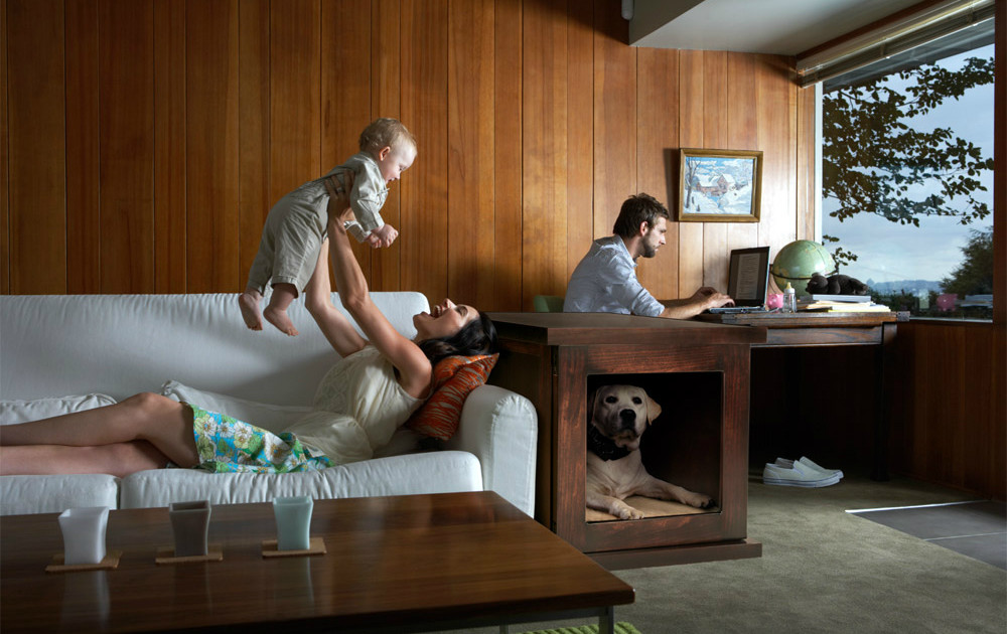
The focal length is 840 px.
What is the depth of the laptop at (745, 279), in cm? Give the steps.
Edges: (749, 247), (748, 310)
Actual size across the line of sight ≈ 29.9 cm
Apparent size = sqrt((749 - 748)^2 + (310 - 247)^2) = 63 px
Depth = focal length * actual size / apparent size = 840 * 29.9 / 63 = 398.7 cm
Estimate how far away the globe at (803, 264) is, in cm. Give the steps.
Edges: (776, 287), (826, 248)
Actual size across the line of sight ≈ 29.0 cm
Apparent size = sqrt((826 - 776)^2 + (287 - 248)^2) = 63 px
Depth = focal length * actual size / apparent size = 840 * 29.0 / 63 = 386.7 cm
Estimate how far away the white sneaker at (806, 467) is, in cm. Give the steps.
Edges: (776, 459), (842, 473)
Actual size across the line of sight ≈ 29.0 cm
Apparent size = sqrt((842 - 776)^2 + (473 - 459)^2) = 67 px
Depth = focal length * actual size / apparent size = 840 * 29.0 / 67 = 363.6 cm
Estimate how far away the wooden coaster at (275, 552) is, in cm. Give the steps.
Edges: (261, 550), (325, 546)
Actual size across the line of sight ≈ 10.2 cm
Apparent size = sqrt((325 - 261)^2 + (550 - 546)^2) = 64 px
Depth = focal length * actual size / apparent size = 840 * 10.2 / 64 = 133.9 cm
